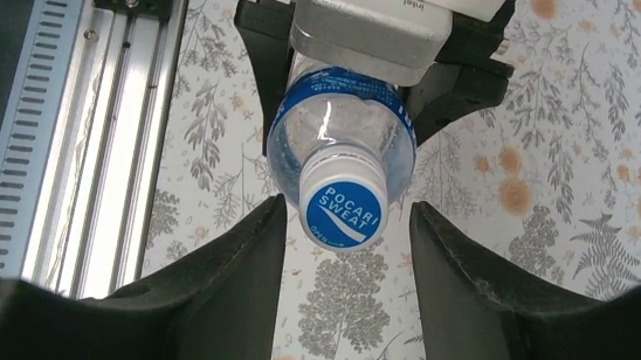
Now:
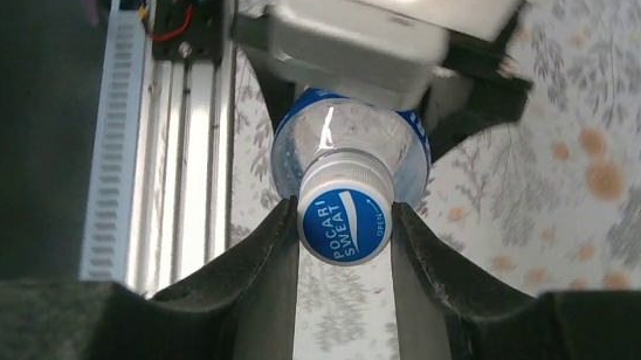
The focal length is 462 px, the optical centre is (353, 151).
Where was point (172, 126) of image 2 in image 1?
[105, 79]
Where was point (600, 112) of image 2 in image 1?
[521, 134]
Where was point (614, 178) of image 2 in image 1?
[523, 194]
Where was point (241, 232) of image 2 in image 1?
[166, 198]
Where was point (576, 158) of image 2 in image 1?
[494, 172]
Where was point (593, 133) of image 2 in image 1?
[512, 152]
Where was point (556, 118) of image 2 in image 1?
[482, 133]
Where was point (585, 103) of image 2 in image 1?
[509, 123]
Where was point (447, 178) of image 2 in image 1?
hidden
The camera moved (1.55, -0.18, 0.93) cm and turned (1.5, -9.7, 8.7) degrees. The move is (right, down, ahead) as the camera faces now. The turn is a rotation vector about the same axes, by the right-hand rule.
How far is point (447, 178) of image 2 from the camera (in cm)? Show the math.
In image 1: hidden, so can't triangulate
Depth by eye ≈ 46.3 cm
